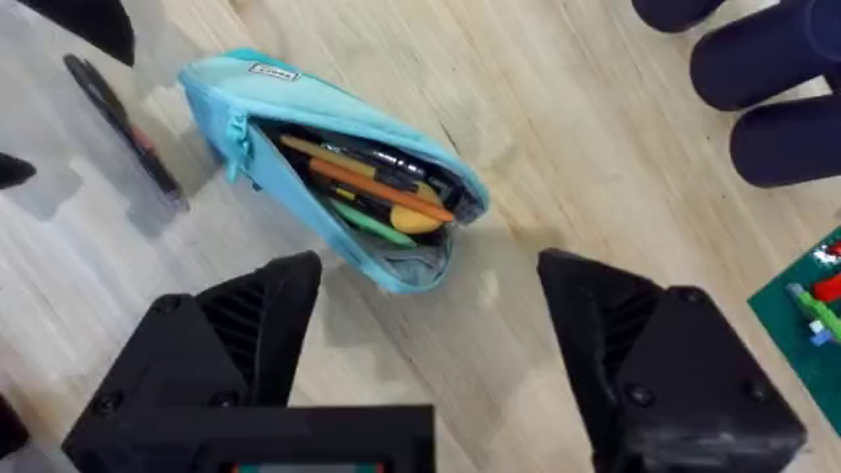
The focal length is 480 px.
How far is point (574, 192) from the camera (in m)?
0.413
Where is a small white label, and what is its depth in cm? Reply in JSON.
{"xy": [264, 70], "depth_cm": 34.3}
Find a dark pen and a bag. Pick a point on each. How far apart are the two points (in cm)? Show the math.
Dark pen: at (88, 78), depth ≈ 37.0 cm
Bag: at (252, 97), depth ≈ 29.8 cm
Gap in the image plane ≈ 15.7 cm
Depth gap = 37.0 - 29.8 = 7.2 cm
Straight-line distance = sqrt(gap in the image plane^2 + depth gap^2) = sqrt(15.7^2 + 7.2^2) = 17.3 cm
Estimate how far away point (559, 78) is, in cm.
41.0
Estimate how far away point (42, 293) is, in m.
0.378
